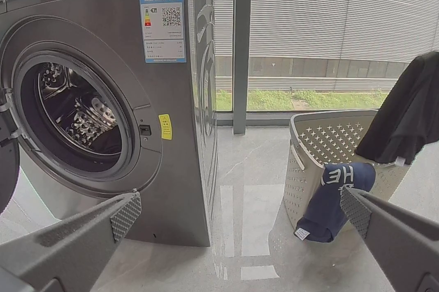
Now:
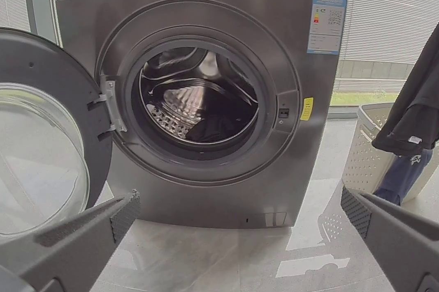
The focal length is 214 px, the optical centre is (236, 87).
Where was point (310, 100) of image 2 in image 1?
[165, 117]
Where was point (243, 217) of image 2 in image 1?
[151, 231]
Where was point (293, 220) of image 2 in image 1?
[205, 237]
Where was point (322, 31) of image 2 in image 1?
[158, 35]
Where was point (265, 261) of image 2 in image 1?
[172, 279]
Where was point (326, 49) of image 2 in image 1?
[169, 57]
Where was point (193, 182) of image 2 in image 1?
[91, 192]
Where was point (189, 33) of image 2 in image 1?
[46, 49]
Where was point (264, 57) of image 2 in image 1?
[109, 69]
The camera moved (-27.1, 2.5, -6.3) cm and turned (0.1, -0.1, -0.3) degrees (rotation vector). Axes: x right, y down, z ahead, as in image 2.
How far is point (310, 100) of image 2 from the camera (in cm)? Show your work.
In image 1: (165, 117)
Lens distortion: small
With the camera's turn undone = (165, 117) rotated by (-0.1, 0.1, 0.3) degrees = (165, 117)
Shift in x = 165 − 310 = -145 px
Pixels from centre = 165 − 236 = -71 px
Depth = (focal length × move right − pixels from centre × move ahead) / shift = (214 × (-27.1) − (-71) × (-6.3)) / (-145) = (-5799.4 − 447.3) / (-145) = -6246.7 / (-145) = 43.1 cm
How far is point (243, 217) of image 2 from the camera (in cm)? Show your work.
In image 1: (151, 231)
Lens distortion: too large to triangulate
Depth by eye ≈ 58.8 cm
